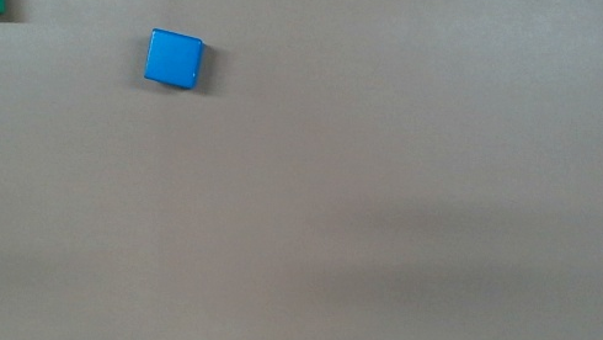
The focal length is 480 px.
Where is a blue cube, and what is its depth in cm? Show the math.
Pixel: (174, 52)
Edge pixels: (147, 52), (200, 65)
Apparent size = √((200 - 147)² + (65 - 52)²) = 55 px
Real size ≈ 5.4 cm
Depth = focal length · real size / apparent size = 480 · 5.4 / 55 = 47.1 cm
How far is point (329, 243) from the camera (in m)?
0.570
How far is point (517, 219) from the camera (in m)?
0.566
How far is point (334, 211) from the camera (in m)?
0.561
